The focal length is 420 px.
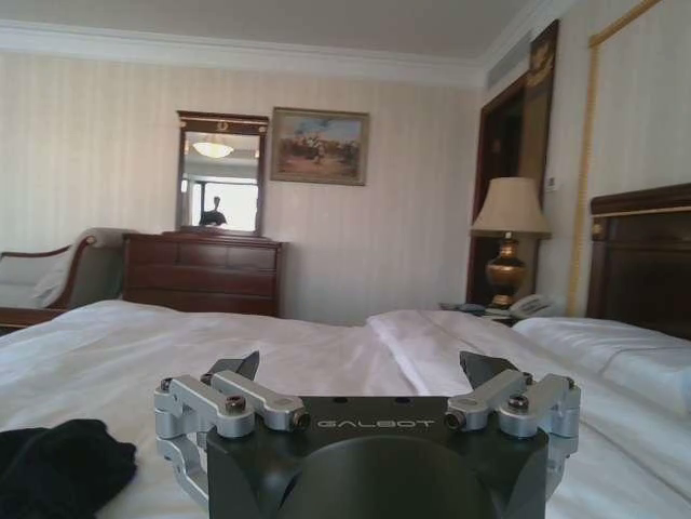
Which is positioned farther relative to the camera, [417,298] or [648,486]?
[417,298]

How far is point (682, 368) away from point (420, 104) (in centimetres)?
301.4

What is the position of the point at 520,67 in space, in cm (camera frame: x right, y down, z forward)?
(123.6, -133.3, 286.4)

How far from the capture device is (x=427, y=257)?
3648 mm

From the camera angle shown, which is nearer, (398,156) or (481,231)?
(481,231)

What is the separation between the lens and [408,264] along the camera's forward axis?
3.645 m

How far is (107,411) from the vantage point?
2.327 ft

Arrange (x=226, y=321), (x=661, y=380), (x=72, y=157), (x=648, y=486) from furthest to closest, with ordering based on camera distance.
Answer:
(x=72, y=157), (x=226, y=321), (x=661, y=380), (x=648, y=486)

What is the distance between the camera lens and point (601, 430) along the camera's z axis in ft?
1.963

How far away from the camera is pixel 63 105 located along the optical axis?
344.5 centimetres

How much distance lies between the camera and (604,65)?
78.11 inches

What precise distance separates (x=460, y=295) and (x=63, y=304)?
302.6 cm

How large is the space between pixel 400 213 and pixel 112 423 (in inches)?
123.98

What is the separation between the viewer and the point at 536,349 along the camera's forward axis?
3.474 feet

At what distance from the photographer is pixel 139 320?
4.425 ft

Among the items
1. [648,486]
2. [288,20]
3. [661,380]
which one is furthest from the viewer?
[288,20]

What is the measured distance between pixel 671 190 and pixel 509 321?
85.2 cm

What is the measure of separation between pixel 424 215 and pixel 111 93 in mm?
2794

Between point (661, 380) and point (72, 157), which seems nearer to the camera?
point (661, 380)

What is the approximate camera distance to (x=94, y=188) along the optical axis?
137.54 inches

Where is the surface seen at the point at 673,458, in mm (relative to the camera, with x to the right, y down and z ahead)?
(414, 244, 522)

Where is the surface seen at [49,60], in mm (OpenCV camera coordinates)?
(-2370, -1654, 3421)

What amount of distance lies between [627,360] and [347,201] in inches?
105.10
